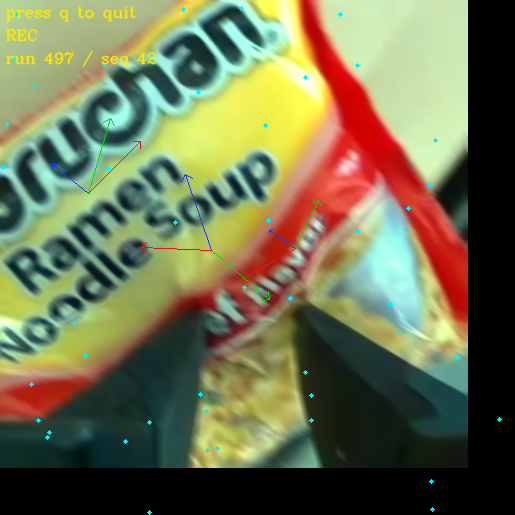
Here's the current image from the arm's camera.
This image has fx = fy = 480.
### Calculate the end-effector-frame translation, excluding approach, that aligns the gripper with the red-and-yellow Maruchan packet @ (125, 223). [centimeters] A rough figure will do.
3 centimetres to the left and 3 centimetres up

